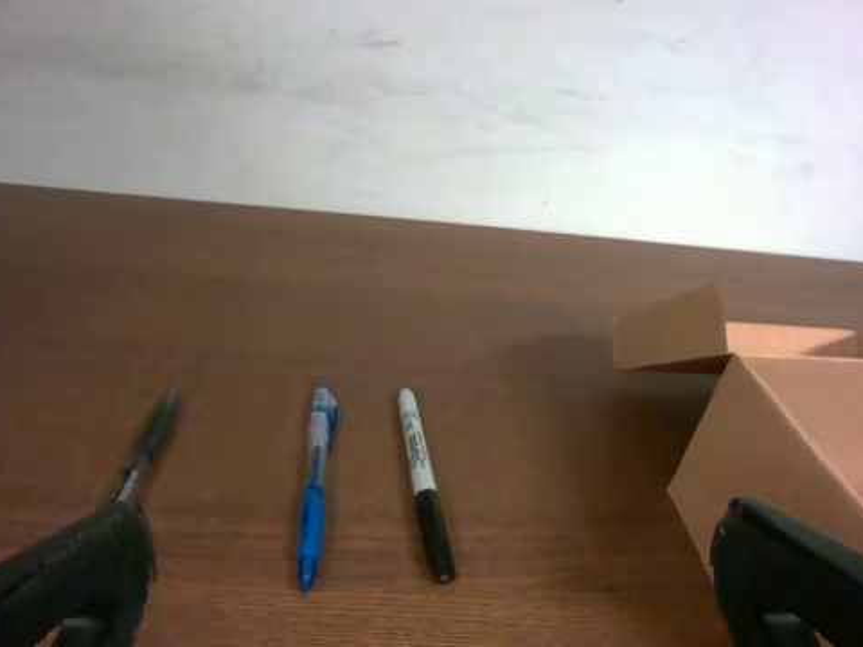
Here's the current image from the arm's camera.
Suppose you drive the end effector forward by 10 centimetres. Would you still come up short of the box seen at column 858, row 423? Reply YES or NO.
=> YES
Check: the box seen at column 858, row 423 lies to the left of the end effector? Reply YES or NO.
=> NO
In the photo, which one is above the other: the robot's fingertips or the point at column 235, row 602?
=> the robot's fingertips
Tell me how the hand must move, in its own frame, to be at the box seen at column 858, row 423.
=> right by 22.8 centimetres / down by 11.6 centimetres / forward by 19.1 centimetres
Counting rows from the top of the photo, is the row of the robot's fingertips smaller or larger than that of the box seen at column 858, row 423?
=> larger
